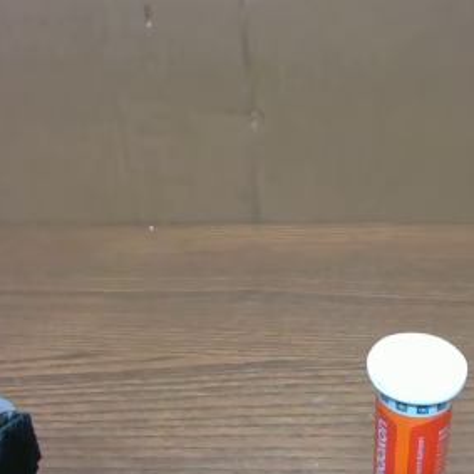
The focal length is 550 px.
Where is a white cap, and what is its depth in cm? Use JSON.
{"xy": [416, 364], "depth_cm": 19.5}
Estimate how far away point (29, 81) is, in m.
0.605
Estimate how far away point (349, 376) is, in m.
0.395
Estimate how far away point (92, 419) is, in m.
0.367
